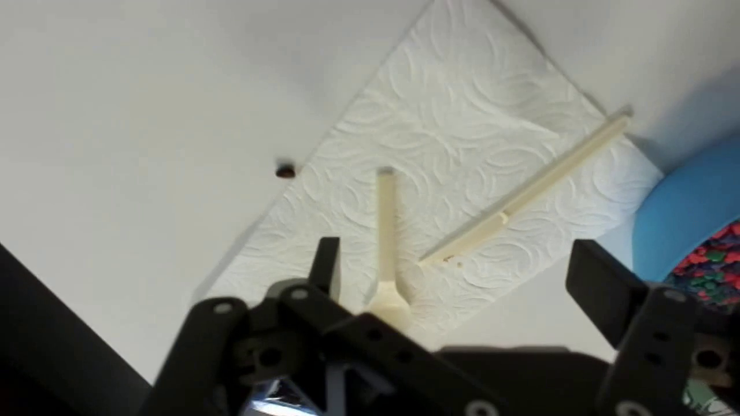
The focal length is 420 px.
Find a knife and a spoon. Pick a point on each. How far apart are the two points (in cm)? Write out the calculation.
Knife: at (538, 188), depth ≈ 24.8 cm
Spoon: at (387, 230), depth ≈ 26.5 cm
Gap across the image ≈ 9.1 cm
Depth gap = 26.5 − 24.8 = 1.7 cm
Straight-line distance = √(gap across the image² + depth gap²) = √(9.1² + 1.7²) = 9.3 cm
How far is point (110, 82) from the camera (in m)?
0.195
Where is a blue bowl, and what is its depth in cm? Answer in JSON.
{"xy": [676, 210], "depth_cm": 21.7}
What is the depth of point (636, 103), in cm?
21.6
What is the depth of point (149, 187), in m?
0.236
